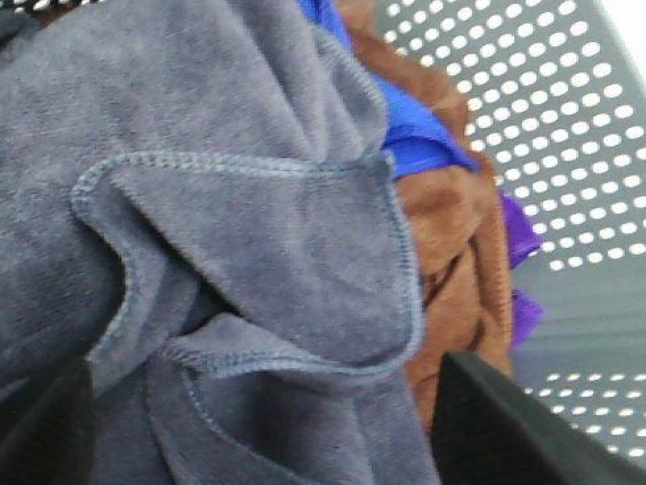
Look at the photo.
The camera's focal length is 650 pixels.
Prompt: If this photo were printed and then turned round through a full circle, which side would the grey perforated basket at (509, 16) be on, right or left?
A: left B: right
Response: B

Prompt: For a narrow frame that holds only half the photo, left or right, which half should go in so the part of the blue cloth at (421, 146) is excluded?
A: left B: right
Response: A

